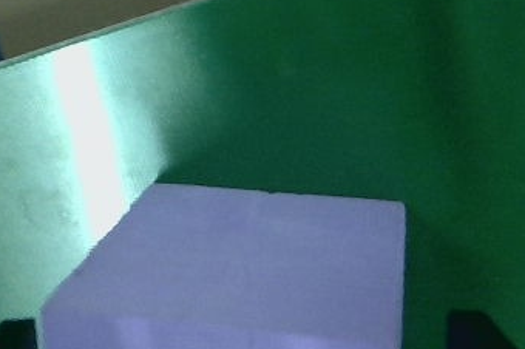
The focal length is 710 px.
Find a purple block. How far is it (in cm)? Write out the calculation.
Location: (232, 318)
Edge pixels: (42, 315), (400, 315)
Size in the image = 400 − 42 = 358 px
Real size ≈ 6.6 cm
Distance from the camera = focal length × real size / size in the image = 710 × 6.6 / 358 = 13.1 cm
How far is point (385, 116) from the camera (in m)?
0.158
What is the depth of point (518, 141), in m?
0.152
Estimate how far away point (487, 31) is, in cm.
14.9
